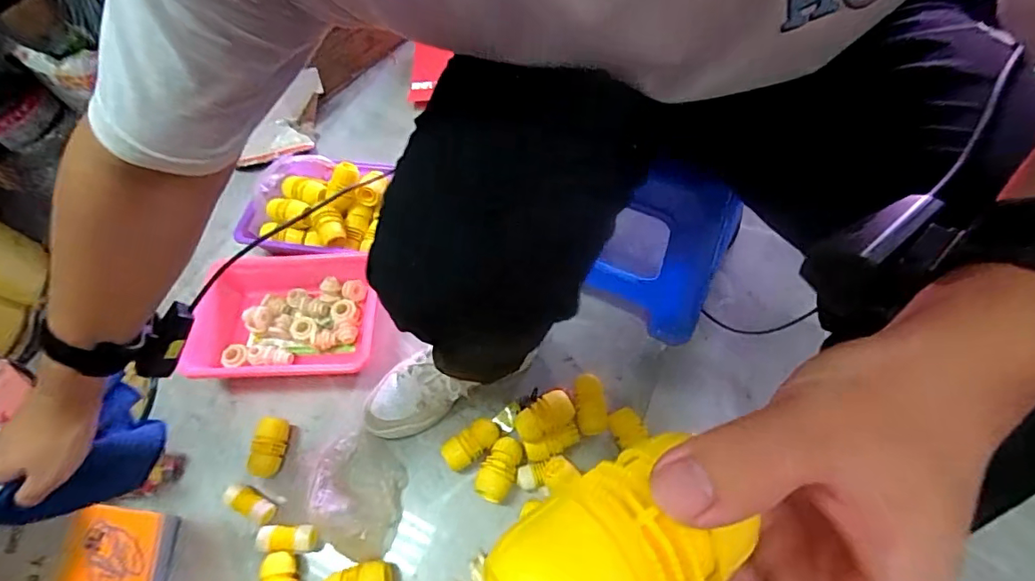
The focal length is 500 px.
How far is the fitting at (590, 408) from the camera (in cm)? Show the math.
Opposite edges: (587, 373), (595, 435)
Physical size ≈ 9.1 cm
Apparent size = √((595 - 587)² + (435 - 373)²) = 63 px
Depth = focal length · physical size / apparent size = 500 · 9.1 / 63 = 72.2 cm
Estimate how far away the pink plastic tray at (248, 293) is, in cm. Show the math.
Opposite edges: (193, 321), (376, 314)
Physical size ≈ 29.8 cm
Apparent size = √((376 - 193)² + (321 - 314)²) = 183 px
Depth = focal length · physical size / apparent size = 500 · 29.8 / 183 = 81.4 cm
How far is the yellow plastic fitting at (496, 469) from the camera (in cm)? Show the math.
Opposite edges: (515, 439), (485, 500)
Physical size ≈ 9.4 cm
Apparent size = √((515 - 485)² + (500 - 439)²) = 68 px
Depth = focal length · physical size / apparent size = 500 · 9.4 / 68 = 69.1 cm
